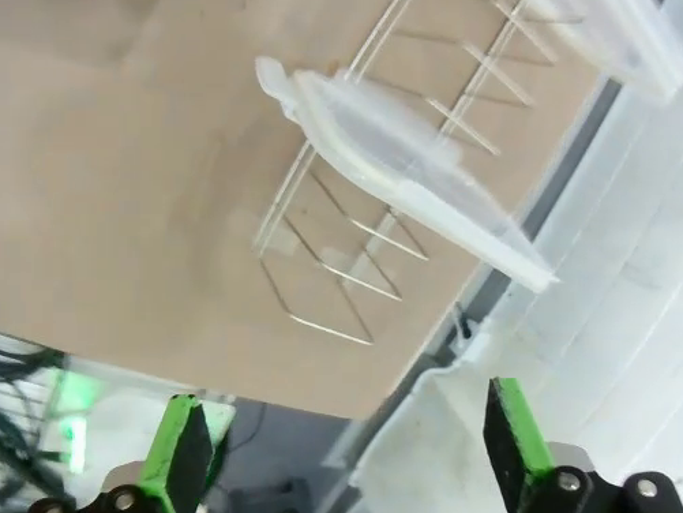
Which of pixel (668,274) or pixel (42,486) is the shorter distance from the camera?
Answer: Pixel (42,486), by the look of it.
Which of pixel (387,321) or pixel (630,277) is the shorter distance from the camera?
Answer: Pixel (387,321), by the look of it.
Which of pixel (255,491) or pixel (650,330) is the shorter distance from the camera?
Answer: Pixel (650,330), by the look of it.
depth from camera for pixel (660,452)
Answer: Roughly 101.0 centimetres.
